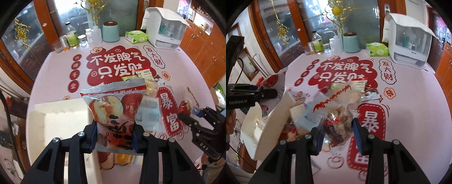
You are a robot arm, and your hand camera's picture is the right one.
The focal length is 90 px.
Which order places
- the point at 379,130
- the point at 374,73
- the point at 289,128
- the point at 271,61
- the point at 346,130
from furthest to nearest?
the point at 271,61
the point at 374,73
the point at 289,128
the point at 379,130
the point at 346,130

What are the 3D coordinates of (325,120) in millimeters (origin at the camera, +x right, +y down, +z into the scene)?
(-17, 29, 105)

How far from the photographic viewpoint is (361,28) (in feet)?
1.518

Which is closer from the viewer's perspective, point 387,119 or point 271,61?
point 387,119

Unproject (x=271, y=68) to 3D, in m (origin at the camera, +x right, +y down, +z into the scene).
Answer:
(-1.115, -0.473, 1.049)

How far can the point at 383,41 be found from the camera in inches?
16.85

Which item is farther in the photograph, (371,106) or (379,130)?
(371,106)

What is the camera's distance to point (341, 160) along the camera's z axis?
0.616ft

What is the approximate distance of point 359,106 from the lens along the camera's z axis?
0.923ft

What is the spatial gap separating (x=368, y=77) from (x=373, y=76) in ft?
0.086

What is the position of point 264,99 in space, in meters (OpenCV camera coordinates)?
(-0.145, 0.004, 0.122)

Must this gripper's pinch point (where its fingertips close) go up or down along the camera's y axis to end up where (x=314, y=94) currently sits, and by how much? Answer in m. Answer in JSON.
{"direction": "up", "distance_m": 0.050}

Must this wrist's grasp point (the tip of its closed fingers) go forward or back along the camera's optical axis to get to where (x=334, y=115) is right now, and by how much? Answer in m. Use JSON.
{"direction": "back", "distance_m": 0.020}

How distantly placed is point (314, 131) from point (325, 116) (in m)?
0.030

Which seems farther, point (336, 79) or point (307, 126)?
point (336, 79)

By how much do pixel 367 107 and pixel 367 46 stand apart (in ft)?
1.404

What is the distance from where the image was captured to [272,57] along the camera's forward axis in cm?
89.1

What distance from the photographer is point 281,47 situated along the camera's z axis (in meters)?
0.765

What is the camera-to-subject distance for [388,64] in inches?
15.75

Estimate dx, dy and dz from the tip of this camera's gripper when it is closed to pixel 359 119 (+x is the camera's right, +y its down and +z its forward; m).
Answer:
(0.061, 0.029, 0.126)

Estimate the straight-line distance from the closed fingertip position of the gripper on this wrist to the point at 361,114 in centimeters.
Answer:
15.1

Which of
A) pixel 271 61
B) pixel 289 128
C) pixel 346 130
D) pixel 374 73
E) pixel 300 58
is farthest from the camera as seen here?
pixel 271 61

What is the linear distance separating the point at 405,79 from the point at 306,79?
50.4 cm

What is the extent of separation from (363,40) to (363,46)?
0.148 feet

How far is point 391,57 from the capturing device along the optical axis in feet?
1.311

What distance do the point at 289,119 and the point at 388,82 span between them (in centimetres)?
43.3

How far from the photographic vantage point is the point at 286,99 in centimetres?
27.1
